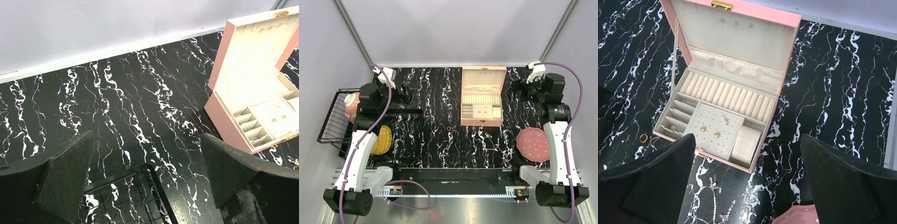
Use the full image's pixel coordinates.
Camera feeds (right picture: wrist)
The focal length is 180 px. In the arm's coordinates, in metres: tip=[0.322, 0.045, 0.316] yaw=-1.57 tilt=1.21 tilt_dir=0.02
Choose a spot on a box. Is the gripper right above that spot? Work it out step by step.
Box: pixel (729, 41)
Going straight down, the gripper lands at: (755, 161)
Error right in the image ≈ -0.042 m
Error up in the image ≈ 0.212 m
Image right, in the arm's axes = (cos(yaw), sin(yaw)) = (cos(-1.57), sin(-1.57)) = (0.001, -1.000)
Image up, in the arm's axes = (-sin(yaw), cos(yaw)) = (1.000, 0.001)
Move = error right * image right + error up * image up = -0.042 * (0.001, -1.000) + 0.212 * (1.000, 0.001) = (0.212, 0.042) m
New position = tip + move = (0.322, 0.045) + (0.212, 0.042) = (0.534, 0.087) m
Length of the move = sqrt(0.212^2 + 0.042^2) = 0.216 m
Lined up (within 0.02 m)? 0.216 >= 0.02, so no
